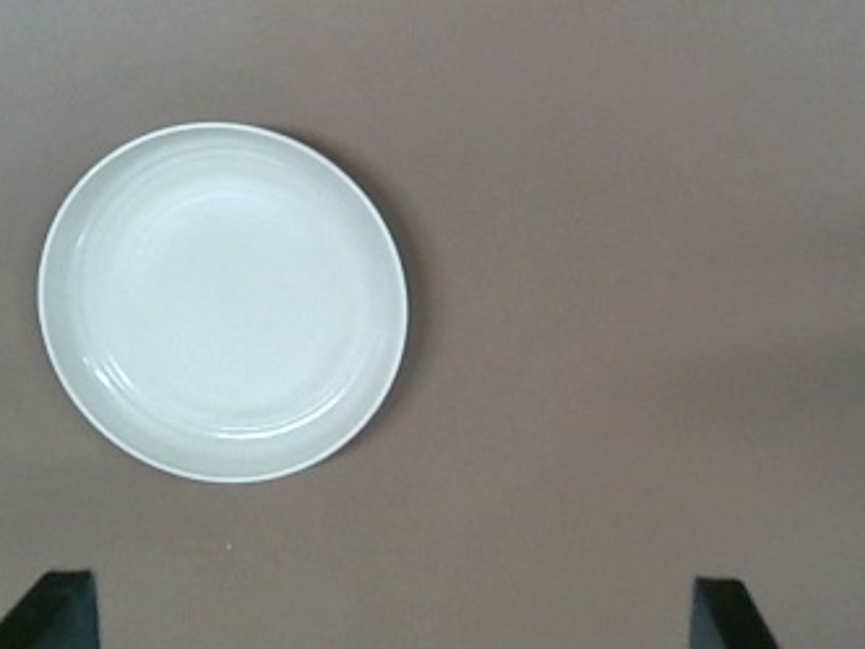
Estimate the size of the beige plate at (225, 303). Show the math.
True size ≈ 20.0 cm
Opposite edges: (37, 303), (407, 303)
Size in pixels = 407 - 37 = 370 px
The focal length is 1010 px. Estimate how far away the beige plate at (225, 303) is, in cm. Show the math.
Distance from the camera = focal length × true size / size in pixels = 1010 × 20.0 / 370 = 54.6 cm
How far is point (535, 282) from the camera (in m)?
0.555
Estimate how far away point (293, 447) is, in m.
0.563
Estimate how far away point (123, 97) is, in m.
0.542
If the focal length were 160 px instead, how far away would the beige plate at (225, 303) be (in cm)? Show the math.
Distance from the camera = focal length × true size / size in pixels = 160 × 20.0 / 370 = 8.6 cm
